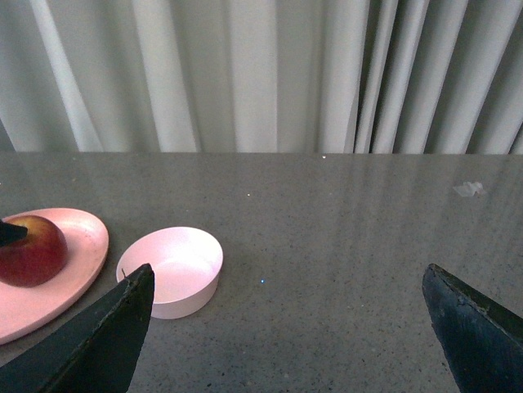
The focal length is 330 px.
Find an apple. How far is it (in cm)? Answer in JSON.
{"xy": [31, 259], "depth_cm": 37.2}
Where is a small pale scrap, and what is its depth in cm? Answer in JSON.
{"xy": [469, 188], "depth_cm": 59.3}
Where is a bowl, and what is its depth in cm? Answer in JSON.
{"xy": [184, 255], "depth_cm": 43.2}
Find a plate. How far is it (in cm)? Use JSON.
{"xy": [28, 309], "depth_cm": 36.2}
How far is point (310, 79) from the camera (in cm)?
63.2
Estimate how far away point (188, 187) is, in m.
0.595
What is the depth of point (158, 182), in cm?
60.9
